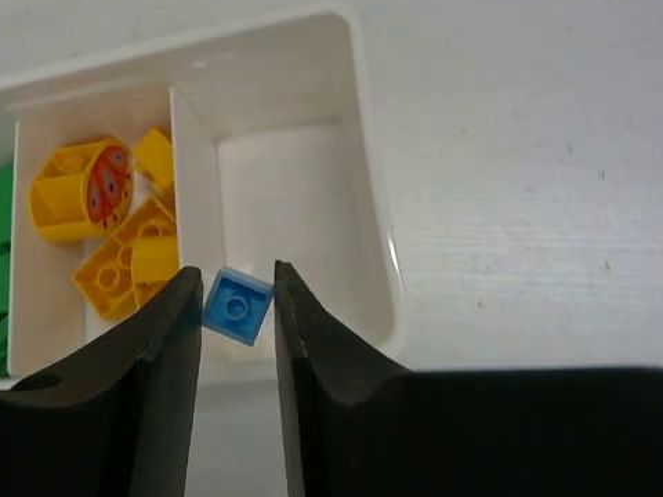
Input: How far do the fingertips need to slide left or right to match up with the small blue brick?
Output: 0.1cm to the right.
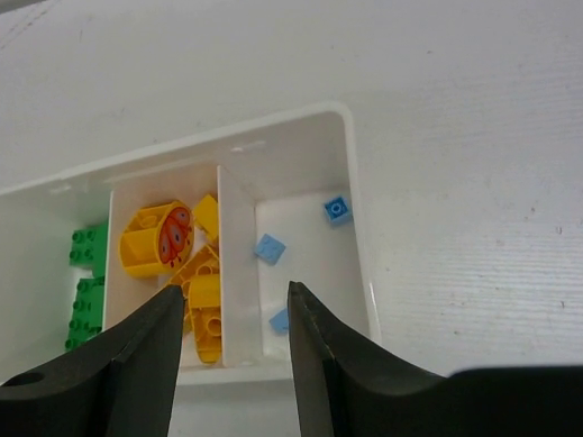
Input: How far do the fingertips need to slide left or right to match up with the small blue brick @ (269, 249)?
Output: 1.9cm to the right.
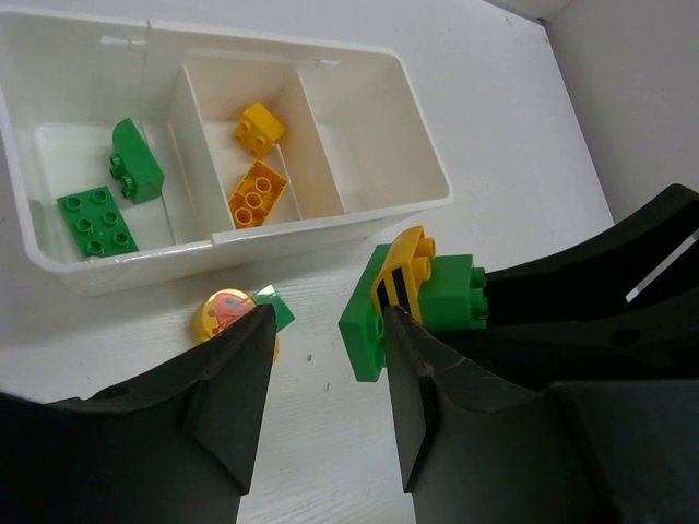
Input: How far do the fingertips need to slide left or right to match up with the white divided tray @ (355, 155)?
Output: 1.0cm to the right.
